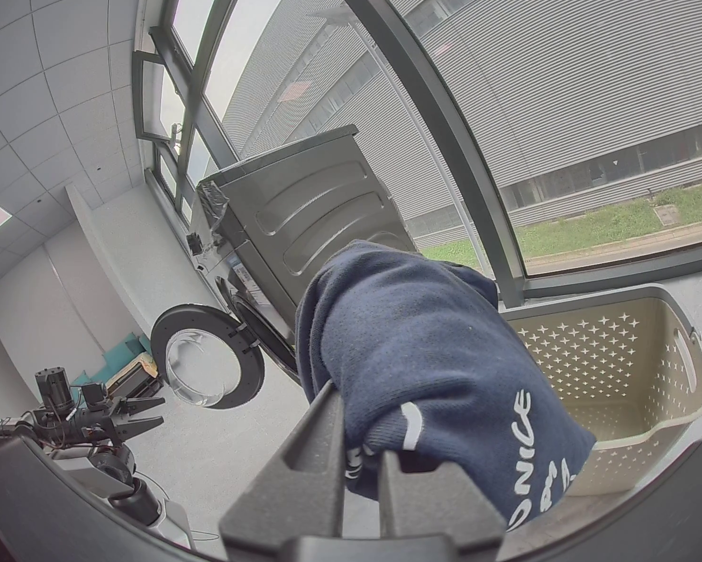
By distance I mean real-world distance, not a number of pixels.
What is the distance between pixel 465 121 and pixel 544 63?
31.7cm

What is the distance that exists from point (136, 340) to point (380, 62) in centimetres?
427.7

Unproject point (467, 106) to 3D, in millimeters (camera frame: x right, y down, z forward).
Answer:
(385, -561, 631)

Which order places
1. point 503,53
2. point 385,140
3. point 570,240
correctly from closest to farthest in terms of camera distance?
point 503,53 → point 570,240 → point 385,140

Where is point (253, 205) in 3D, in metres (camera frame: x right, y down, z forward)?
(-0.162, -0.121, 0.377)

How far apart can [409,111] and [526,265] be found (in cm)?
74.5

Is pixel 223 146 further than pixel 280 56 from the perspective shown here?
Yes

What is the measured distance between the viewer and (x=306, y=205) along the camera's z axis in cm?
43.9

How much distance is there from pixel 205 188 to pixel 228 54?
1.525 metres

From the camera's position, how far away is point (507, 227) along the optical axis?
2.548 ft

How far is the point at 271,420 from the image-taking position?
108.8 cm

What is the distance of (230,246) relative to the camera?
366 mm

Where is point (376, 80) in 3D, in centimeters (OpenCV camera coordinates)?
(9.3, -73.5, 72.4)

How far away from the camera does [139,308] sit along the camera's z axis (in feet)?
9.076

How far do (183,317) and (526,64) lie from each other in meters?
1.358

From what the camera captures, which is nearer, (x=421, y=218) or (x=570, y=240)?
(x=570, y=240)

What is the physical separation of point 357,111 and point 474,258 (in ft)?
2.604

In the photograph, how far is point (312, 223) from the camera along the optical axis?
0.446 meters

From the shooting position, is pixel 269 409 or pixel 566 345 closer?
pixel 566 345

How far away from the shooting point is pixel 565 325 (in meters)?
0.372

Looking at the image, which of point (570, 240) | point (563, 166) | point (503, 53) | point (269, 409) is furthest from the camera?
point (269, 409)

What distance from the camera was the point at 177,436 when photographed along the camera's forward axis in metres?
1.343

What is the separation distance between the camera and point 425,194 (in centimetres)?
92.6
